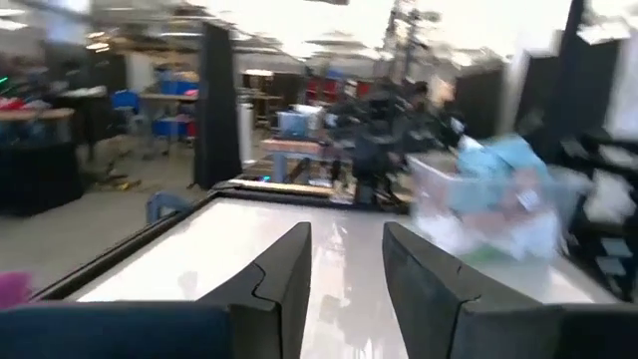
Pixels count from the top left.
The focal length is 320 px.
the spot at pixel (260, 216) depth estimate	70 centimetres
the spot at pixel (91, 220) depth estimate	281 centimetres
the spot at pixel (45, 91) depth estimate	361 centimetres
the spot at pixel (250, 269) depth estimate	7 centimetres
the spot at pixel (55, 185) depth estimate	310 centimetres
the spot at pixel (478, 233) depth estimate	54 centimetres
